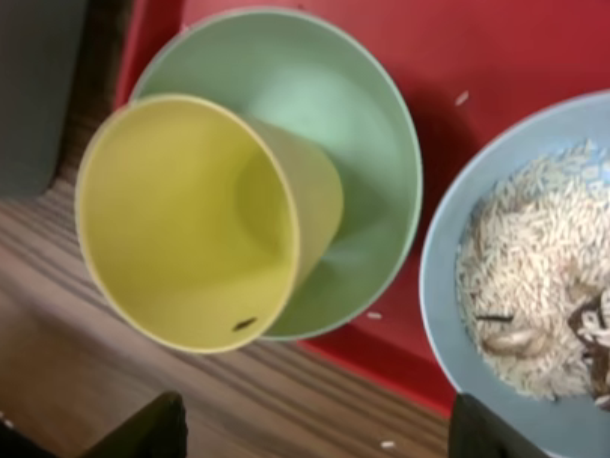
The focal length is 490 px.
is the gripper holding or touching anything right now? No, nothing between the jaws
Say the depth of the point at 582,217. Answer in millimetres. 179
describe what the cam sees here A yellow cup sits on a pale green dish beside a light blue bowl of rice-like grains with some brown bits, on and around a red tray on a wood-grain surface.
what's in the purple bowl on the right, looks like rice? The bowl is light blue; it holds rice-like grains
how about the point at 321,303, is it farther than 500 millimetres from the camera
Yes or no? No.
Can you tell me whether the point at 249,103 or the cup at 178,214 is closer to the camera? cup at 178,214
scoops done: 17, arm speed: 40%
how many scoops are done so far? 17 scoops
